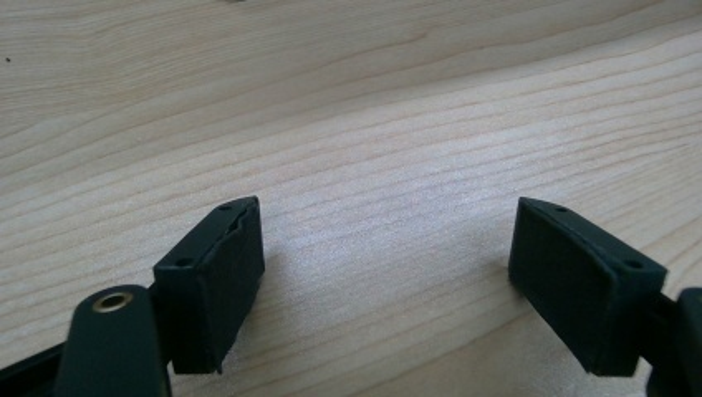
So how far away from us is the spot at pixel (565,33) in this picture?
The spot at pixel (565,33) appears at a camera distance of 15.7cm.

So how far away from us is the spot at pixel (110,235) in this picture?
The estimated depth of the spot at pixel (110,235) from the camera is 11.1cm.

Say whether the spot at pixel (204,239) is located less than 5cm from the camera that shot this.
Nope

